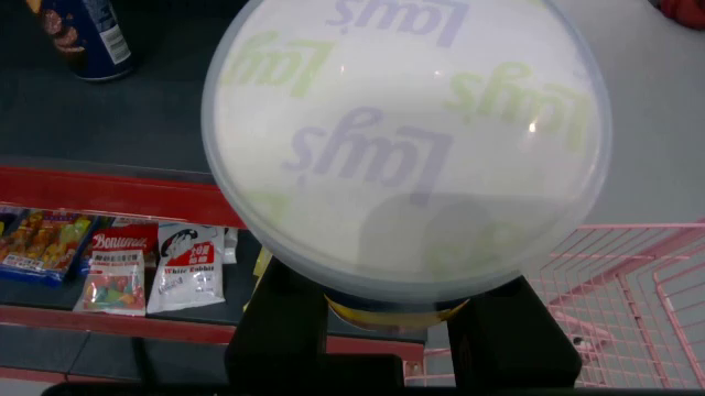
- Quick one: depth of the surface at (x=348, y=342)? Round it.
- About 26 in.
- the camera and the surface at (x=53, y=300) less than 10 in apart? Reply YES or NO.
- NO.
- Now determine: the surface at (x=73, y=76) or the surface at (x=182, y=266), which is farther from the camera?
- The surface at (x=182, y=266).
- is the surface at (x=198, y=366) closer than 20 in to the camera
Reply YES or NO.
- NO.
